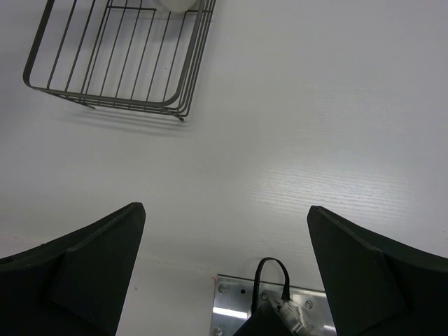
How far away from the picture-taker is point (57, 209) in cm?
47.2

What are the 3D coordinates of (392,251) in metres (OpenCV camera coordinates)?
(0.049, 0.024, 0.083)

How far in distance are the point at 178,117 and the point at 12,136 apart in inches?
13.26

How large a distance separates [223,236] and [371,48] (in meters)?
0.368

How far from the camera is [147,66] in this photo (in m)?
0.487

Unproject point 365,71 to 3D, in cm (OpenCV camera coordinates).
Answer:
(20.9, -15.4, 41.8)

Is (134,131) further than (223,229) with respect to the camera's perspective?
Yes

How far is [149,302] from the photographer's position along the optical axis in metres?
0.413

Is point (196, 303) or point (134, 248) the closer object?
point (134, 248)

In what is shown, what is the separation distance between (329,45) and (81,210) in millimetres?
489

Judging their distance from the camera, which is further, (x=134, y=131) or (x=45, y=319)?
(x=134, y=131)

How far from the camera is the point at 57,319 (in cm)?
7.5

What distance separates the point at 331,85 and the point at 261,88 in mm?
107

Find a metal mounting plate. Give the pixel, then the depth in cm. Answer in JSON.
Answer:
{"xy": [231, 299], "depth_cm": 37.3}

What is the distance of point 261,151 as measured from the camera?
42.5 centimetres

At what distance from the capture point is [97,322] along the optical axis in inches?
3.82

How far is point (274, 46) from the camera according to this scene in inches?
17.76

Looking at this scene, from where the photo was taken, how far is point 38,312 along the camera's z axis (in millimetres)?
67
